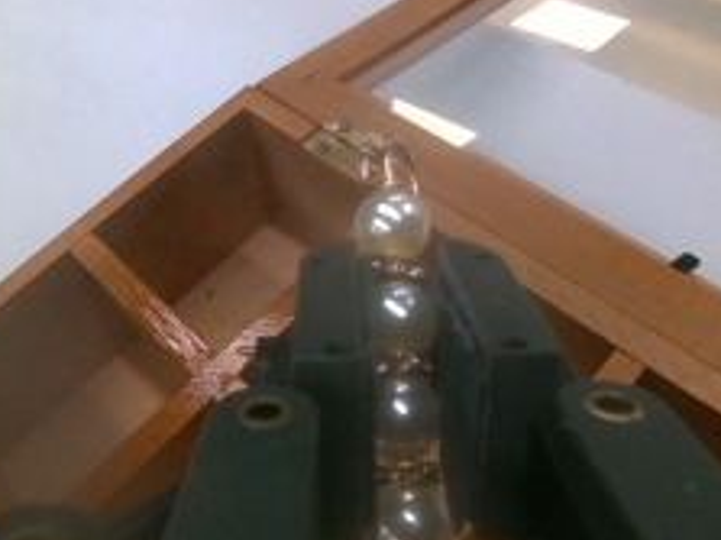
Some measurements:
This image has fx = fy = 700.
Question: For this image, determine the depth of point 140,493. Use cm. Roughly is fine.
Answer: roughly 15 centimetres

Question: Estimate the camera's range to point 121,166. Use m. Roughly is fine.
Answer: roughly 0.27 metres

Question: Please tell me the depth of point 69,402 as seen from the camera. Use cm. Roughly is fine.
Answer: roughly 21 centimetres

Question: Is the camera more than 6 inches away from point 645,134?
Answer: yes

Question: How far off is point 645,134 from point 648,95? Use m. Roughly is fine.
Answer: roughly 0.02 metres

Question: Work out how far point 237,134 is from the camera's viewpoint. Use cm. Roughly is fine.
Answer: roughly 20 centimetres

